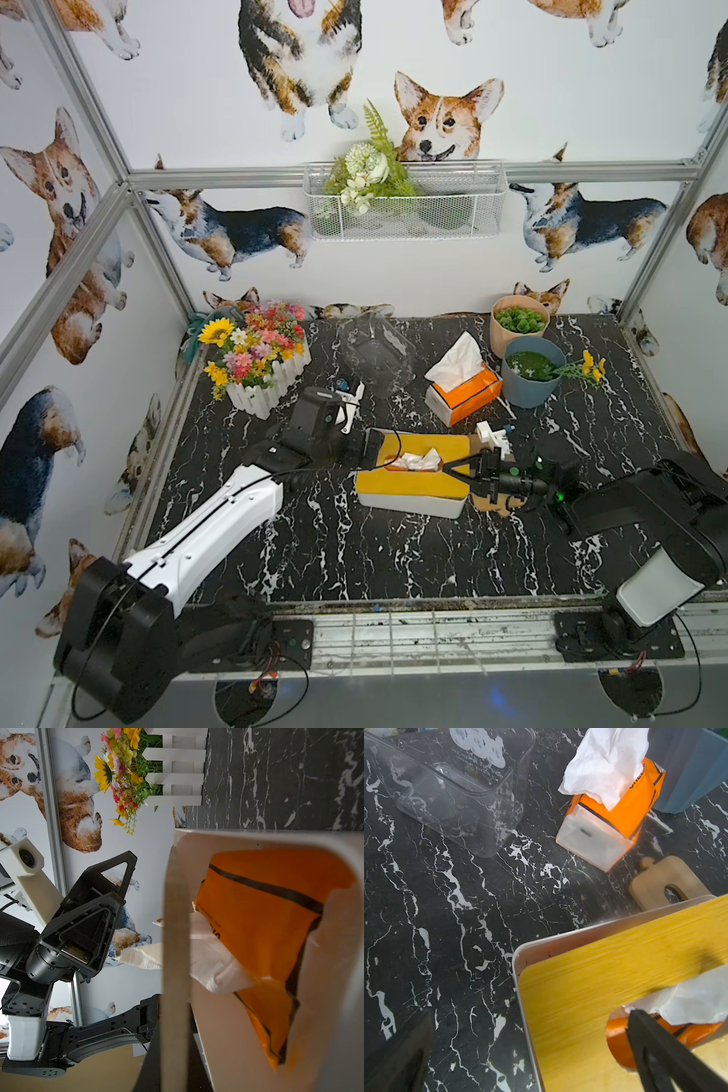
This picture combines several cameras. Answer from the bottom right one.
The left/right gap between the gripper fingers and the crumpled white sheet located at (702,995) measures 4.6 in right.
